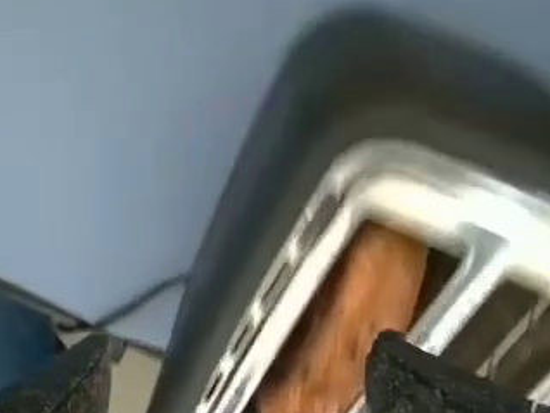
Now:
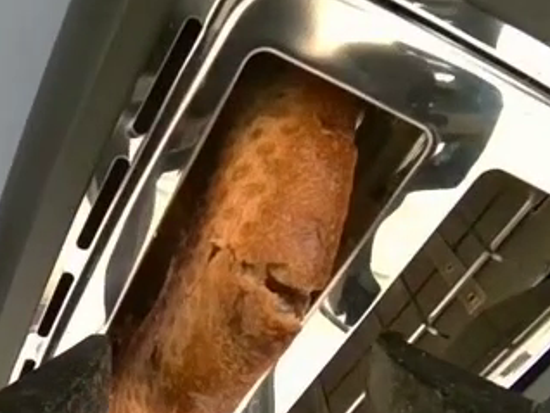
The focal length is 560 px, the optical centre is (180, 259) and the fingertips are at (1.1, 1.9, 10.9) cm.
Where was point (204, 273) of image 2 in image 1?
[338, 322]
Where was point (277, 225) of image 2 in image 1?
[378, 301]
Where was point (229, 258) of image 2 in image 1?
[351, 315]
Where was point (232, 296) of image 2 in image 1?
[351, 337]
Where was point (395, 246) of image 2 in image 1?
[445, 326]
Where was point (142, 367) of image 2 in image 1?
[298, 376]
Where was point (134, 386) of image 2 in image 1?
[291, 387]
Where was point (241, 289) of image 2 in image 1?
[356, 333]
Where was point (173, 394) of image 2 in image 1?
[316, 393]
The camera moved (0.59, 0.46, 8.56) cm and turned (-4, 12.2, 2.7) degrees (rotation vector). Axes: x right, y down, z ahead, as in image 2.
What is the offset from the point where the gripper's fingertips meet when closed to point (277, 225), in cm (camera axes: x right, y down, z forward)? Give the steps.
Same point in image 1: (378, 301)
Lens distortion: small
Corrected for the turn = (378, 301) rotated by (4, -12.2, -2.7) degrees = (252, 254)
Disparity in y = 254 - 225 = 29 px
Pixels from centre = 254 - 259 = -5 px
Depth = (focal length × move down - pixels from centre × move ahead) / disparity = (560 × 0.46 - (-5) × 8.56) / 29 = (257.6 - (-42.8)) / 29 = 300.4 / 29 = 10.4 cm
Right of the camera = (x - centre x) × depth / focal length = (277 - 180) × 10.4 / 560 = 1.8 cm
Down from the camera = (y - centre y) × depth / focal length = (225 - 259) × 10.4 / 560 = -0.6 cm
Offset = (right, down, depth) - fingertips = (1.8, -0.6, 10.4) - (1.1, 1.9, 10.9) = (0.7, -2.5, -0.5) cm
Between the fingers? no
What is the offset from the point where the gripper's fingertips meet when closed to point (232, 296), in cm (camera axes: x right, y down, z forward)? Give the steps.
Same point in image 1: (351, 337)
Lens distortion: small
Corrected for the turn = (351, 337) rotated by (4, -12.2, -2.7) degrees = (229, 290)
Disparity in y = 290 - 296 = -6 px, too small to triangulate
Depth by eye ≈ 10.4 cm
Right of the camera = (x - centre x) × depth / focal length = (232 - 180) × 10.4 / 560 = 1.0 cm
Down from the camera = (y - centre y) × depth / focal length = (296 - 259) × 10.4 / 560 = 0.7 cm
Offset = (right, down, depth) - fingertips = (1.0, 0.7, 10.4) - (1.1, 1.9, 10.9) = (-0.1, -1.2, -0.5) cm
Between the fingers? maybe
